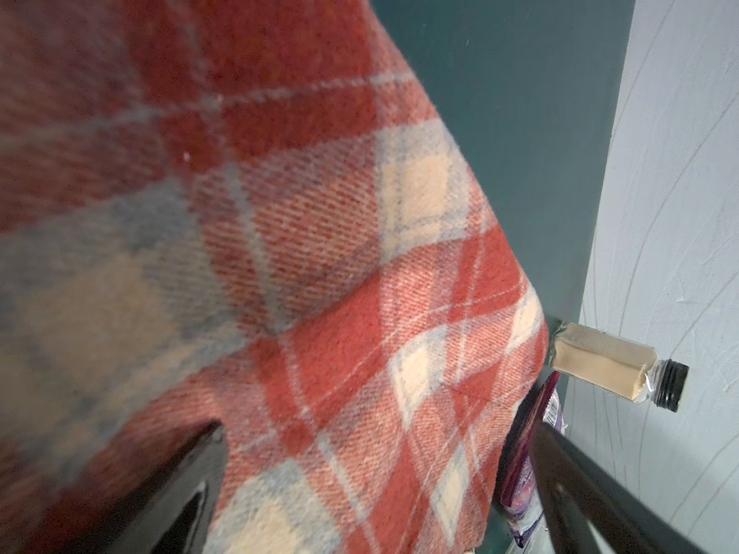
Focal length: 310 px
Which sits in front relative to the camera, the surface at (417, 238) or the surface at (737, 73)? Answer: The surface at (417, 238)
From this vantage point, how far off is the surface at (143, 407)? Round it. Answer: 3 inches
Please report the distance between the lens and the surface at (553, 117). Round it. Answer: 8 inches
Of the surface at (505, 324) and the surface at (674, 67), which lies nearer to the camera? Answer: The surface at (505, 324)
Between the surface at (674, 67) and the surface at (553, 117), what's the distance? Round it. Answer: 8 inches
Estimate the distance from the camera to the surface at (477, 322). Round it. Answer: 7 inches
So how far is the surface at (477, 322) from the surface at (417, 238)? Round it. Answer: 3 inches
